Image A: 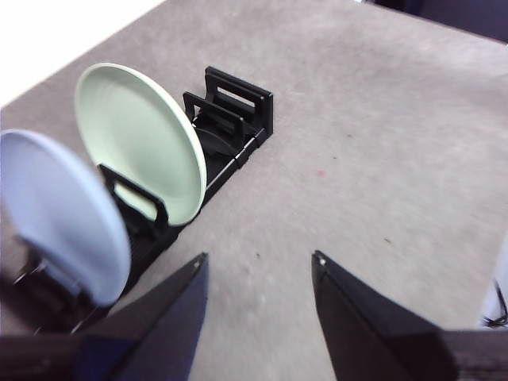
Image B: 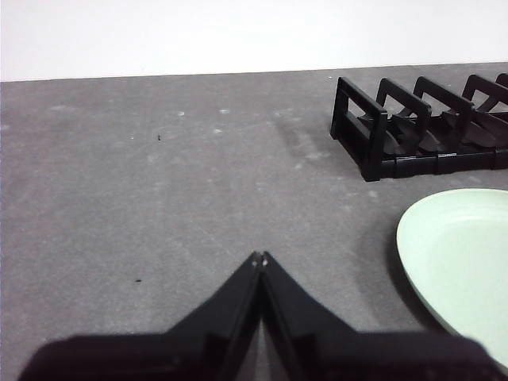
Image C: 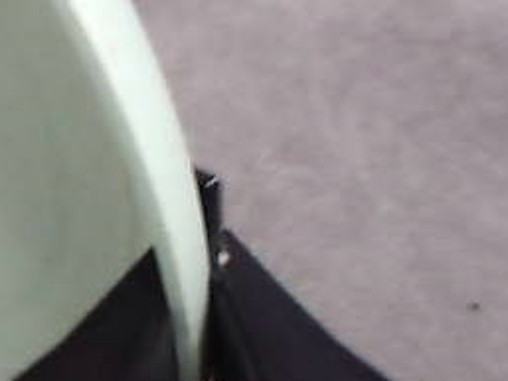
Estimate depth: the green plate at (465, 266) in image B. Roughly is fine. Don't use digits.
Two hundred eighty-two millimetres

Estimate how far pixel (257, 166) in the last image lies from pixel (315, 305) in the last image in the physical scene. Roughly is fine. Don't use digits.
One hundred five millimetres

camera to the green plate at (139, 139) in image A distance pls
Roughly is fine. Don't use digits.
Four hundred forty-four millimetres

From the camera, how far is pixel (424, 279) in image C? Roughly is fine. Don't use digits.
Four hundred sixty-three millimetres

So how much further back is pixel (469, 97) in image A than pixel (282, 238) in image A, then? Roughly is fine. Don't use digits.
One hundred forty-three millimetres

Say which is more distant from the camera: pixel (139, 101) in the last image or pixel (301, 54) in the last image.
Pixel (301, 54) in the last image

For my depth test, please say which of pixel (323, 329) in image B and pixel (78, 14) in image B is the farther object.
Pixel (78, 14) in image B

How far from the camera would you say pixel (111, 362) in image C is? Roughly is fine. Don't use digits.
Ninety-three millimetres

